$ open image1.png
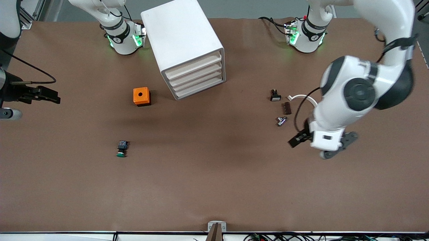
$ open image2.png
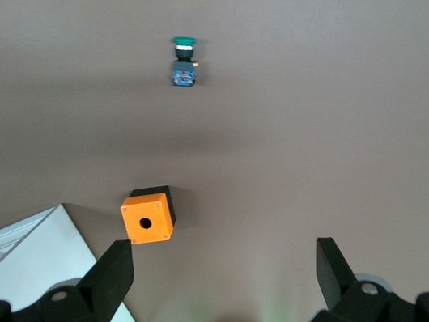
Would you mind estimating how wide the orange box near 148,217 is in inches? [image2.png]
3 in
